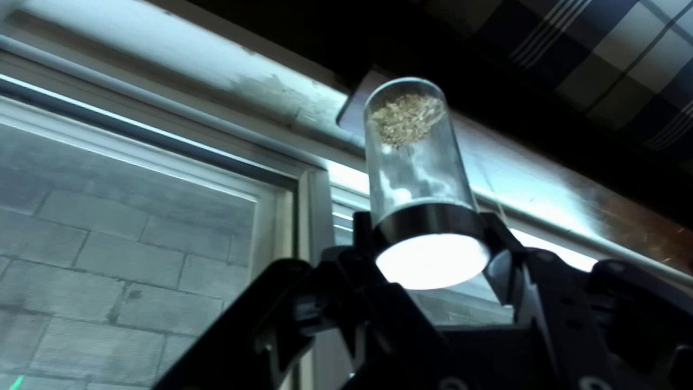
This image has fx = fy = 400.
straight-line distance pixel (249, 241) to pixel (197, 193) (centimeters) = 7
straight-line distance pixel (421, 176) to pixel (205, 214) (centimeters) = 30
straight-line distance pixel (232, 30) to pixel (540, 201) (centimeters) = 38
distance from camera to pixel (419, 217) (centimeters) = 14
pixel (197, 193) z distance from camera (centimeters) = 40
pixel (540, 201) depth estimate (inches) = 18
